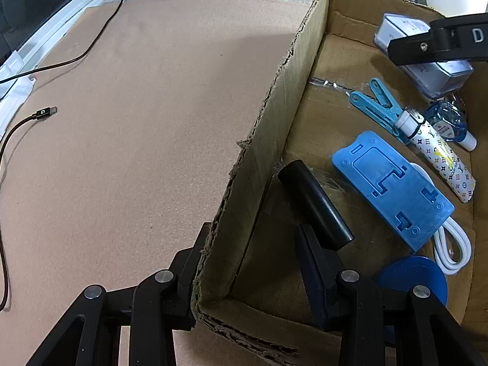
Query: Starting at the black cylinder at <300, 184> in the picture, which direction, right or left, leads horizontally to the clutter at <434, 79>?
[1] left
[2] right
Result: [2] right
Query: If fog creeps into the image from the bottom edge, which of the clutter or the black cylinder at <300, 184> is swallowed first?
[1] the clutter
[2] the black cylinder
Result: [2] the black cylinder
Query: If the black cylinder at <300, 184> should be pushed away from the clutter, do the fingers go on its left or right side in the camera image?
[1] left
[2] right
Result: [2] right
